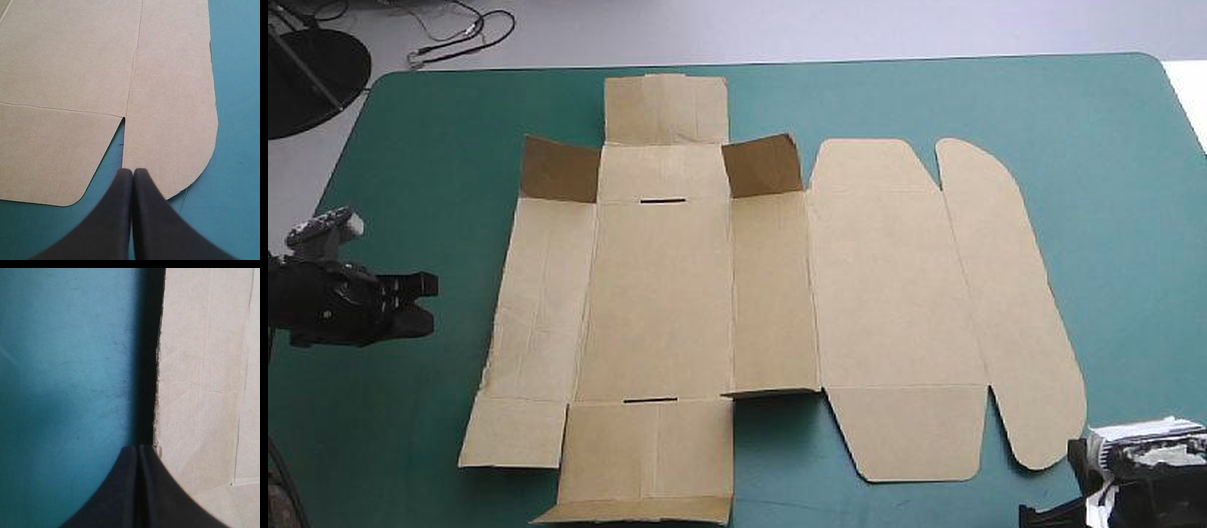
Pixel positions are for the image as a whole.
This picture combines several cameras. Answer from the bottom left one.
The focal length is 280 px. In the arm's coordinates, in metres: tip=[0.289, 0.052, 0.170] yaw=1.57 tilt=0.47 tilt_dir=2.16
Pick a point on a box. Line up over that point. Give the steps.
Box: pixel (212, 383)
Going straight down, the gripper lands at: (87, 424)
Gap right in the image: about 0.108 m
Gap up in the image: about 0.023 m
Image right, in the arm's axes = (cos(yaw), sin(yaw)) = (cos(1.57), sin(1.57)) = (0.001, 1.000)
Image up, in the arm's axes = (-sin(yaw), cos(yaw)) = (-1.000, 0.001)
Move = gap right * image right + gap up * image up = 0.108 * (0.001, 1.000) + 0.023 * (-1.000, 0.001) = (-0.023, 0.108) m
New position = tip + move = (0.289, 0.052) + (-0.023, 0.108) = (0.266, 0.160) m
Distance to move = sqrt((-0.023)^2 + 0.108^2) = 0.110 m
Lined up before moving (within 0.02 m)? 0.110 >= 0.02, so no
